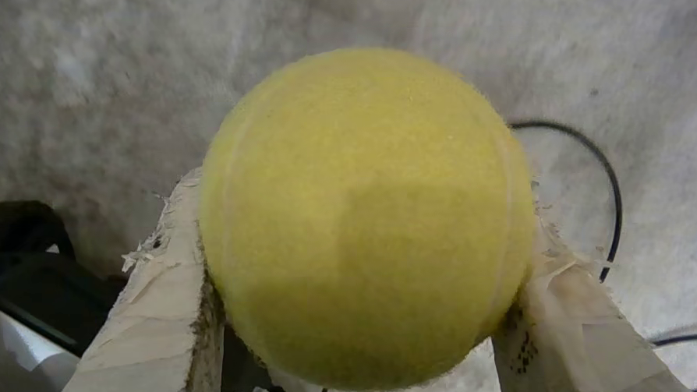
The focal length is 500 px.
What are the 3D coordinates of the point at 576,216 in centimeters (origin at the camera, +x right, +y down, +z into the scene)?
(24.0, 2.2, 55.1)

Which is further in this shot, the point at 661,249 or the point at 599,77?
the point at 661,249

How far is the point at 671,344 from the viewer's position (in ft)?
2.003

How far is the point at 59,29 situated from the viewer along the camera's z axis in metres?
0.473

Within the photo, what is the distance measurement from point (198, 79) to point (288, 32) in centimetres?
10.0

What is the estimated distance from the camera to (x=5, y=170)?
1.674 ft

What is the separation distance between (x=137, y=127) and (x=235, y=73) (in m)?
0.116

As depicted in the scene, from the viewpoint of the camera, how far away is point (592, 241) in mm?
560

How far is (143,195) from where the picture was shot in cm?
52.2

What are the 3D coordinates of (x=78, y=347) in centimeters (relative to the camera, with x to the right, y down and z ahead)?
(-17.2, 9.6, 30.4)

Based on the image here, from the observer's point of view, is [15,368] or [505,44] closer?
[15,368]

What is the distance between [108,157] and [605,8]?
0.508m

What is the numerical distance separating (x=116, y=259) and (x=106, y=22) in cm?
25.2

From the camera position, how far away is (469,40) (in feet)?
1.614

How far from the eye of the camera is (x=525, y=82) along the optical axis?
1.659 ft

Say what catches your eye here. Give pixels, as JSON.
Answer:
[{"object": "tennis ball", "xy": [366, 217]}]

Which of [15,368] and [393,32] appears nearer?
[15,368]

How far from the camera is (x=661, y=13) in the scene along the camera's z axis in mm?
494
